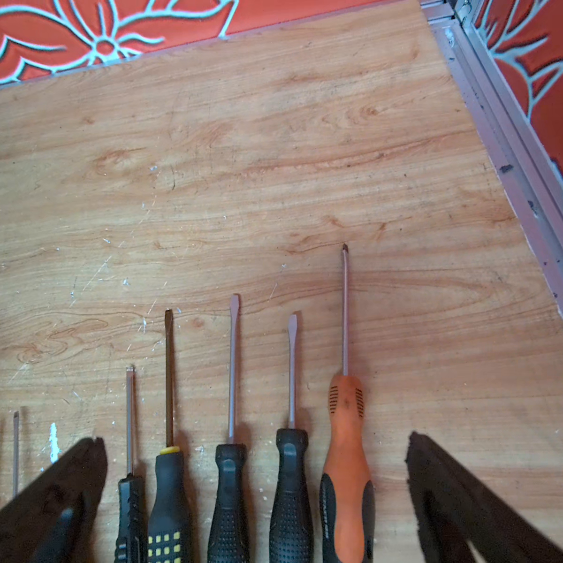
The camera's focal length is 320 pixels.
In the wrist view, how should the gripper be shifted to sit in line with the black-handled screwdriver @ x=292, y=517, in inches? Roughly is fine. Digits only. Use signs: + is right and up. [1, -4]
